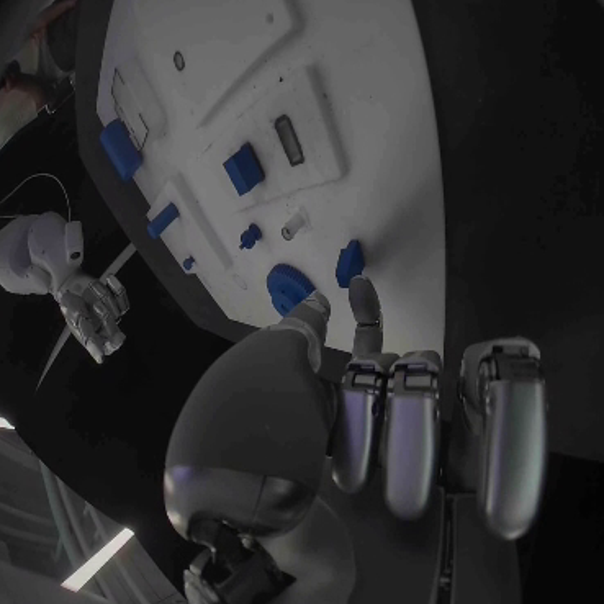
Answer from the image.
distance from camera to the peg near (351, 261)	0.142 meters
distance camera to pixel (364, 139)	0.104 meters
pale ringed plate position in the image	Not visible
